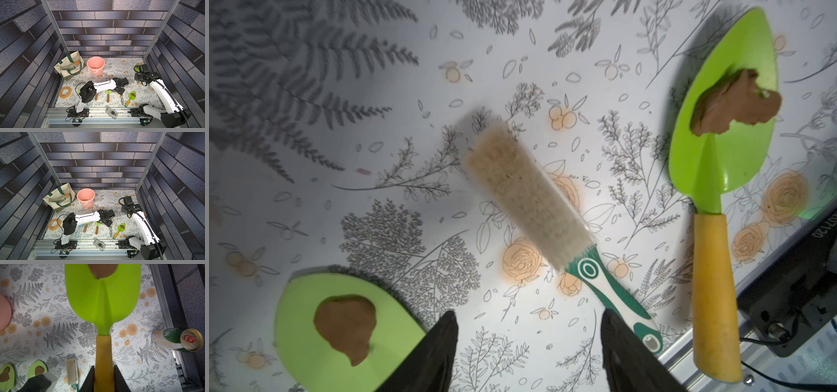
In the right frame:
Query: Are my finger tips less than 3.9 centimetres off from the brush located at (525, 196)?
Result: Nope
